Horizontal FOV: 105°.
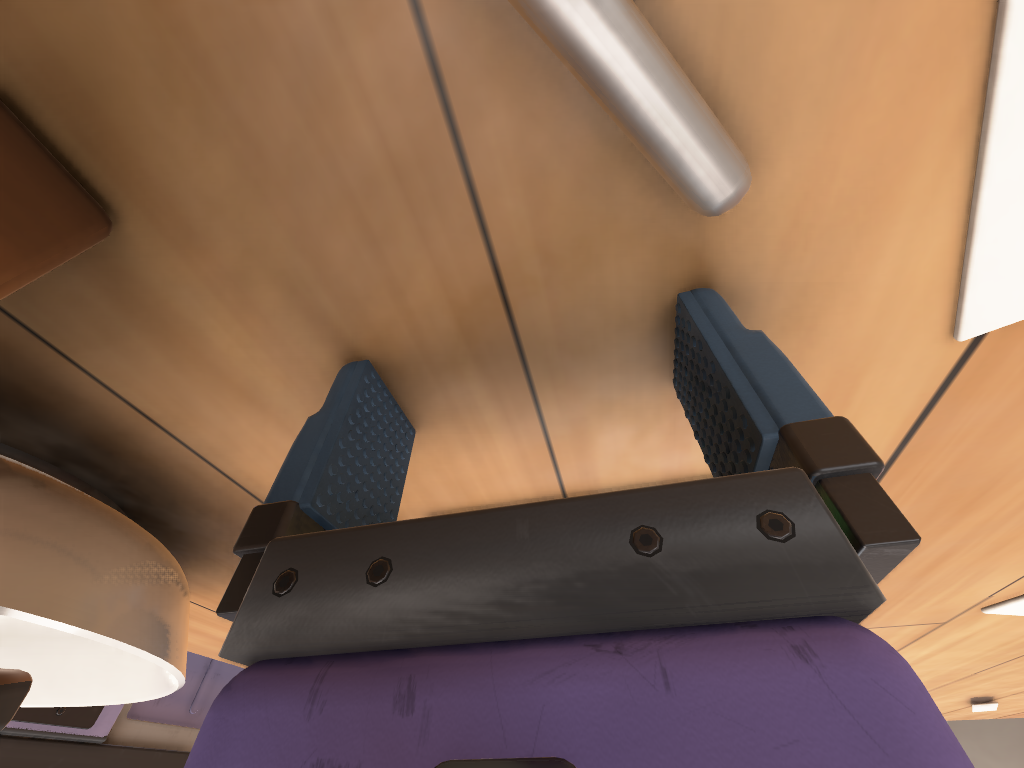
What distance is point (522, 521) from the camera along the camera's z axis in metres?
0.07

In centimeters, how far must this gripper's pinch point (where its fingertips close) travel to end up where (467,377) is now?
2.0

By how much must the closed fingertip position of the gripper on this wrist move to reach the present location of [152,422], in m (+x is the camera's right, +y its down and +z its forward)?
(-0.139, 0.018, 0.016)

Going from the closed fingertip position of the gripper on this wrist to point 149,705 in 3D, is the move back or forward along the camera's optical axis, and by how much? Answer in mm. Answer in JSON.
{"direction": "forward", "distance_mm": 312}

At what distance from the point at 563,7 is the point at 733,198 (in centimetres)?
4.7

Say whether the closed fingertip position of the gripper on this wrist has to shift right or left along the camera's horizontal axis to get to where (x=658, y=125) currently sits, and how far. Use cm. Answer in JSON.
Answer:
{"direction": "right", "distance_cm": 2.2}

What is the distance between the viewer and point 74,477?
171 mm

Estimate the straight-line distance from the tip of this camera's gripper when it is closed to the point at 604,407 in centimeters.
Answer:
3.4

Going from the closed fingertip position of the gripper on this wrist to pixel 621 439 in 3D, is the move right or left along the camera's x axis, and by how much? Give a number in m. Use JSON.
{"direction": "right", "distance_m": 0.039}

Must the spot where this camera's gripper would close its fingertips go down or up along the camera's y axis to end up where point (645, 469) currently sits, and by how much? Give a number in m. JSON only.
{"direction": "down", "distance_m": 0.041}

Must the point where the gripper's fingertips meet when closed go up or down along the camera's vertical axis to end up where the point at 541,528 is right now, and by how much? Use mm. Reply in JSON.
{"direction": "down", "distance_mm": 27}

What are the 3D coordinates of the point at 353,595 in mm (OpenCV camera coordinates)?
(-26, 34, 64)

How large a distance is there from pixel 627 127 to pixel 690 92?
0.01m

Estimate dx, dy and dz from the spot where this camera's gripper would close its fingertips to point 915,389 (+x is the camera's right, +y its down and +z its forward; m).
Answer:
(0.137, 0.006, 0.007)

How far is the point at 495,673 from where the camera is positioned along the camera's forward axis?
51mm

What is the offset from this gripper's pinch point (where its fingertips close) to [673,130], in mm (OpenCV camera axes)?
(25, -43, -59)

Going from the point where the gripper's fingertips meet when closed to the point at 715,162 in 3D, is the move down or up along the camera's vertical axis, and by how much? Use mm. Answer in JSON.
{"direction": "up", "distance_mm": 39}

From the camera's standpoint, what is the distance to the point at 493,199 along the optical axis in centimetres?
9.3

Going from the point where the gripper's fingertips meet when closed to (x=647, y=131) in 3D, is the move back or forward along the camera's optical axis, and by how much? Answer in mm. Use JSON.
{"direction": "back", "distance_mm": 58}
